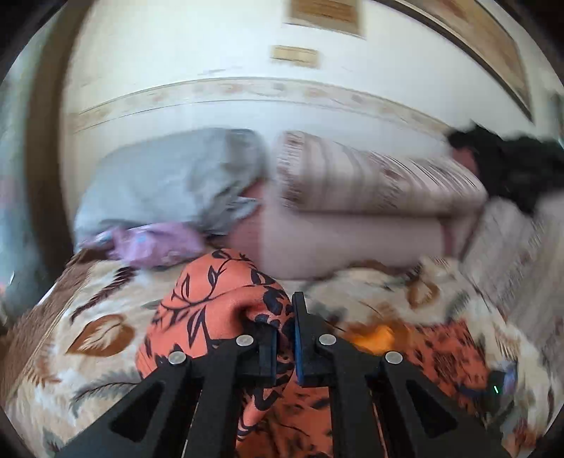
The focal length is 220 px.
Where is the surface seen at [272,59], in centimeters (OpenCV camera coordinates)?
(-3.1, -67.1, 58.5)

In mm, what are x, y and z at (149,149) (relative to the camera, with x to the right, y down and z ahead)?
(-451, -316, 592)

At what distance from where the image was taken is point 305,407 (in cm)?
22.9

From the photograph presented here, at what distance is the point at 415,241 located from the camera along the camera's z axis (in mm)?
592

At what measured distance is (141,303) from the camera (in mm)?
376

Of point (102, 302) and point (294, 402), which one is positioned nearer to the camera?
point (294, 402)

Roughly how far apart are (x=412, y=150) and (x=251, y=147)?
2.283ft

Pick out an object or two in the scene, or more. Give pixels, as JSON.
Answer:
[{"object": "garment", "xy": [225, 299]}]

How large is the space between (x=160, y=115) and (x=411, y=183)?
87.5cm

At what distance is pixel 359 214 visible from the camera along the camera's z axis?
57.2cm

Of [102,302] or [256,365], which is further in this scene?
[102,302]

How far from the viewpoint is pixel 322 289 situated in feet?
1.68

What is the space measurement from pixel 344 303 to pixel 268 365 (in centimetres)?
43.2

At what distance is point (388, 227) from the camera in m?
0.58

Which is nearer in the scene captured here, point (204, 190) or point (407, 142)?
point (204, 190)

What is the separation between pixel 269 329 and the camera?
0.288ft

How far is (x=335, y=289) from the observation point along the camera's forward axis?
0.51 m

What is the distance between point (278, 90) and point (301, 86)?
0.287ft
